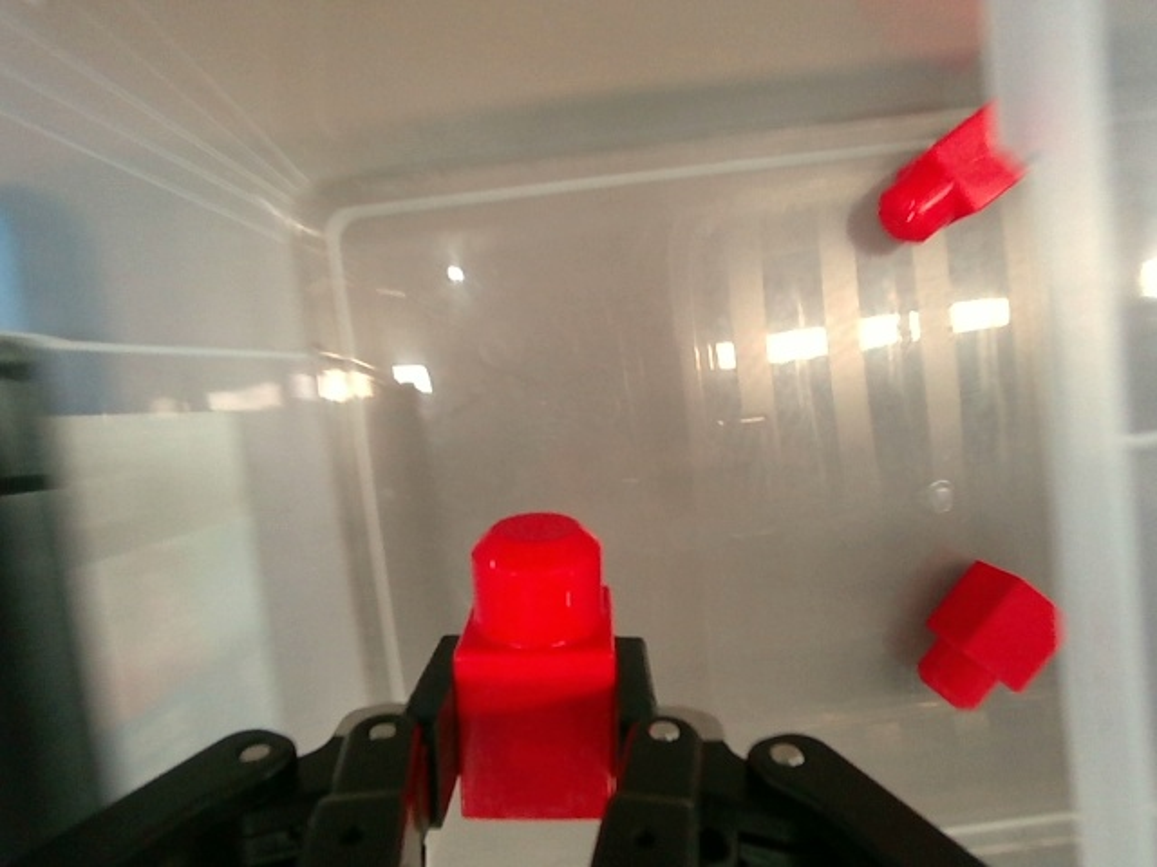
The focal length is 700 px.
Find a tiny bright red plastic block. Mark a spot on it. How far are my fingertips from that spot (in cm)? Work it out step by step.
Where the fingertips would meet: at (540, 706), depth ≈ 16.4 cm
Tiny bright red plastic block: at (962, 172), depth ≈ 26.6 cm
Forward = object depth - fingertip depth = 26.6 - 16.4 = 10.2 cm
Right of the fingertips ≈ 15.5 cm
Down from the fingertips ≈ -16.5 cm
Distance = sqrt(forward^2 + right^2 + down^2) = sqrt(10.2^2 + 15.5^2 + (-16.5)^2) = 24.8 cm
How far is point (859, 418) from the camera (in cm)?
30.4
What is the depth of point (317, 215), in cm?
29.6
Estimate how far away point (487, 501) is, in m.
0.304
